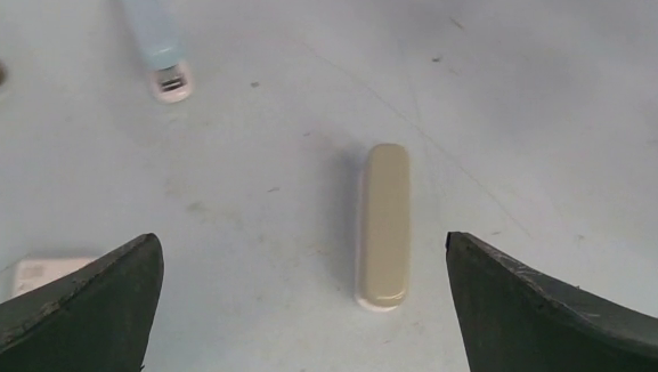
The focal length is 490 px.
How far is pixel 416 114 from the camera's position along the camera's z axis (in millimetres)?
399

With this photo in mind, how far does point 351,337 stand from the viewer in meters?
0.317

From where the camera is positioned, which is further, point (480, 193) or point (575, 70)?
point (575, 70)

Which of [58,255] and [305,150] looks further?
[305,150]

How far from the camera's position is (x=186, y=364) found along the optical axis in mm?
299

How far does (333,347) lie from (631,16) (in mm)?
417

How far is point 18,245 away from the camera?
1.053ft

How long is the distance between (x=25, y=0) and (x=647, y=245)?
0.542m

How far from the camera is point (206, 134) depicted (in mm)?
373

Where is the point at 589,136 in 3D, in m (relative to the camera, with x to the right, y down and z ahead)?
(0.211, -0.040, 0.405)

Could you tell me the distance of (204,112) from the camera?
0.381 m

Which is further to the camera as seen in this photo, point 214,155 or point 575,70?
point 575,70

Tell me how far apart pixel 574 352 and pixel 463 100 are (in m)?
0.350

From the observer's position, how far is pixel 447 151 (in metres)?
0.386

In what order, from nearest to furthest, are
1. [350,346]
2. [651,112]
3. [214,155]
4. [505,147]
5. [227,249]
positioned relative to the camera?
[350,346] → [227,249] → [214,155] → [505,147] → [651,112]

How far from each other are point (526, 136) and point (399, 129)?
0.337 ft

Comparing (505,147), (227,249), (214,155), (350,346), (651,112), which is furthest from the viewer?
(651,112)

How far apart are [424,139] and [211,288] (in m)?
0.196

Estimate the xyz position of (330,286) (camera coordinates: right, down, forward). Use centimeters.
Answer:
(0.0, 6.8, 33.0)

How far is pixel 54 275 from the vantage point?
0.973 ft

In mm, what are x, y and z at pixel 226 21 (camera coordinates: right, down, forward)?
(-90, -144, 424)

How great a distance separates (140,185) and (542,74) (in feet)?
1.127

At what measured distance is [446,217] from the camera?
36.1 cm
